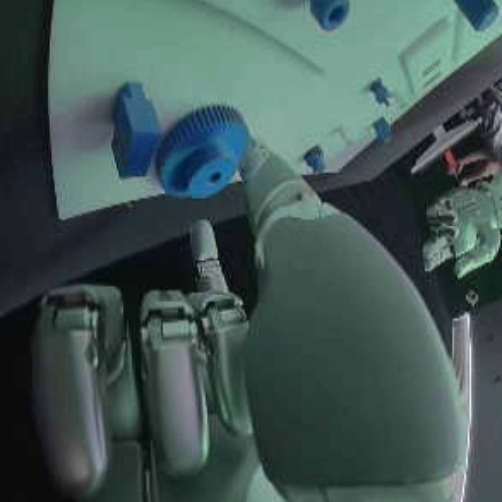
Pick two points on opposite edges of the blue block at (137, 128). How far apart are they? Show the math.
Real span ≈ 3.1 cm
Edges: (137, 83), (137, 177)
Span in pixels = 177 − 83 = 94 px
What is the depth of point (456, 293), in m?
2.257
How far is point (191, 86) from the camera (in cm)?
9.3
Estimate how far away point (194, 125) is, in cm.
10.6
